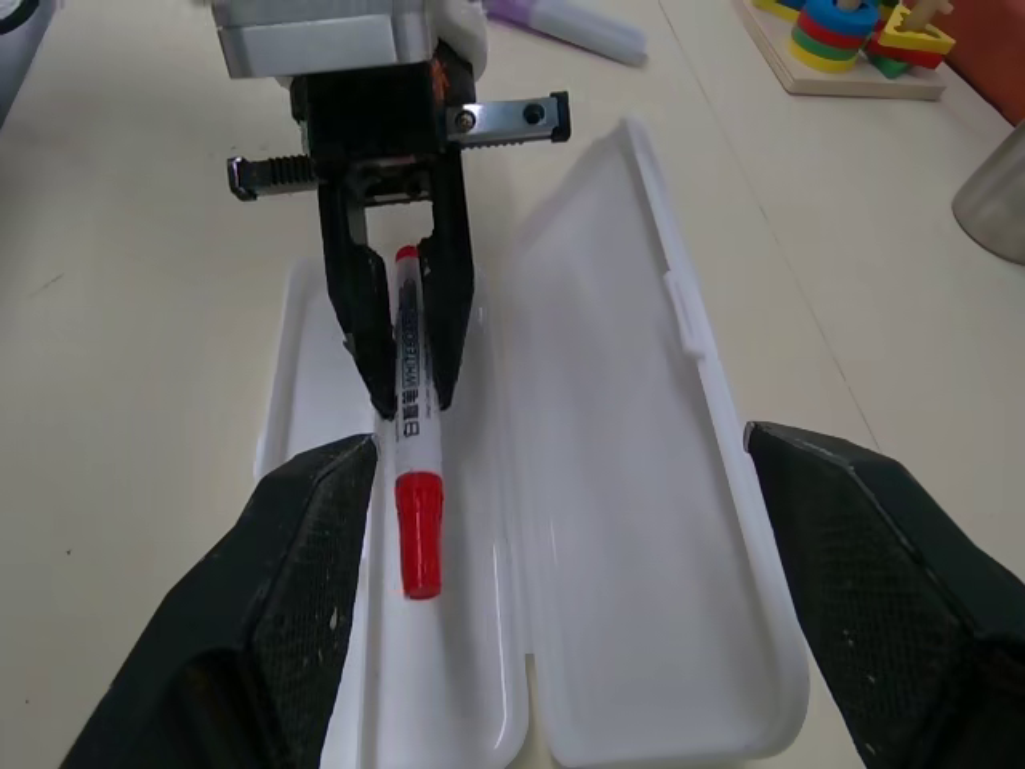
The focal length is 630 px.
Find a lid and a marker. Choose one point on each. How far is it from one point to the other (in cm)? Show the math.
Lid: pixel (610, 548), depth ≈ 18.2 cm
Marker: pixel (418, 420), depth ≈ 18.4 cm
Gap across the image ≈ 6.7 cm
Depth gap = 18.4 − 18.2 = 0.2 cm
Distance = √(gap across the image² + depth gap²) = √(6.7² + 0.2²) = 6.7 cm
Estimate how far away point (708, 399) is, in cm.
15.0
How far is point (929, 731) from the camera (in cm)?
6.2
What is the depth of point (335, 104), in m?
0.159
